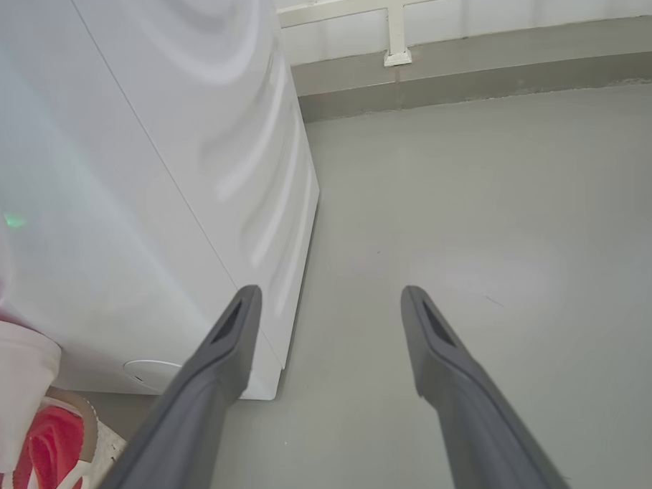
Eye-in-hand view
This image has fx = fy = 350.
> Looking at this photo, what's the depth of point [237, 360]?
0.080 m
> How far is point [422, 144] from where the picture was taken?
0.870 m
> Depth of point [199, 83] from the viewer?
0.311 m
